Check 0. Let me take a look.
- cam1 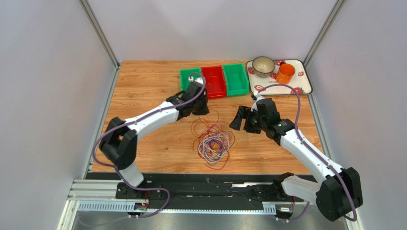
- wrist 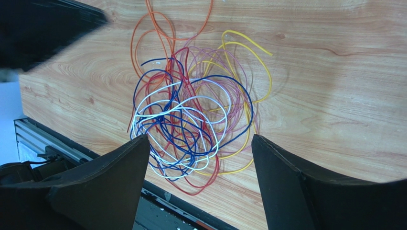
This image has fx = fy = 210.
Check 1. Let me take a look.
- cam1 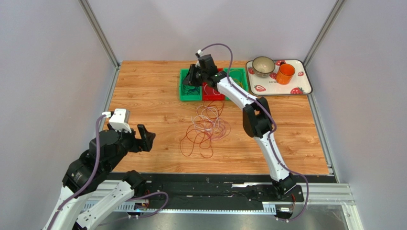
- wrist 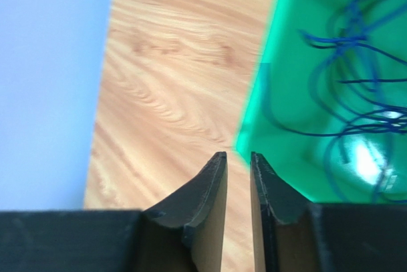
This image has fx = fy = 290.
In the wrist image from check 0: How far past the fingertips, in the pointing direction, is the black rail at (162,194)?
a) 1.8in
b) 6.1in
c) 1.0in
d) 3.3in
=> a
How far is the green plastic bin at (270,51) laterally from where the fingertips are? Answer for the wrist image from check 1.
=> right: 0.8in
